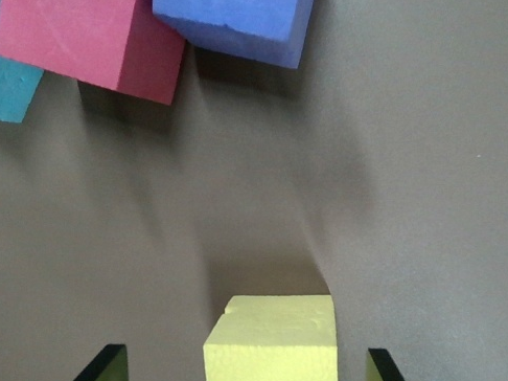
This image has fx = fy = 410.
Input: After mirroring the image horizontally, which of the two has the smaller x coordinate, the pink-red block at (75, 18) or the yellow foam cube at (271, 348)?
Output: the yellow foam cube
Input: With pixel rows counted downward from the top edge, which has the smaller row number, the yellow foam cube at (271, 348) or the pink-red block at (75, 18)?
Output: the pink-red block
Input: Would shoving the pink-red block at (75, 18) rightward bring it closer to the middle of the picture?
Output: yes
